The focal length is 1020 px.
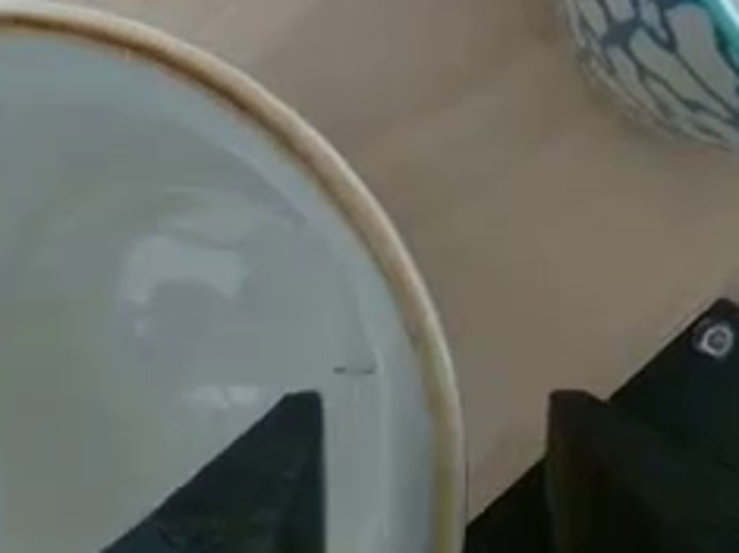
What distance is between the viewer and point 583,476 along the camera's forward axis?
0.09m

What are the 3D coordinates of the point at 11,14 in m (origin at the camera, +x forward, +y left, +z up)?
(0.095, 0.034, 0.025)

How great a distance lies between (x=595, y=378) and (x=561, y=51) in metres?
0.07

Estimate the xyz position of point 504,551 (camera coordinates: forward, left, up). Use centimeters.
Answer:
(23.3, -3.1, -6.2)

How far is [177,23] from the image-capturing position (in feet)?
0.70

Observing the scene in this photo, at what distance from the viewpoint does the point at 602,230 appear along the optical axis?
216mm

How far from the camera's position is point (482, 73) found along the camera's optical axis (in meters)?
0.21

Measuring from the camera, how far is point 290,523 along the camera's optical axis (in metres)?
0.08

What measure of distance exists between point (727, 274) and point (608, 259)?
26mm

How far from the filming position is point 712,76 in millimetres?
121

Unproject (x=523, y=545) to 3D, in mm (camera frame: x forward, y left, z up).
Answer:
(232, -35, -61)

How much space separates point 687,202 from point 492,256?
0.140 feet

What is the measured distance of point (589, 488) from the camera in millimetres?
91

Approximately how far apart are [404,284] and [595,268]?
0.416 feet

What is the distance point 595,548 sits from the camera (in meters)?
0.09

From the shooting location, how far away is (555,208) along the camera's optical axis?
215 millimetres
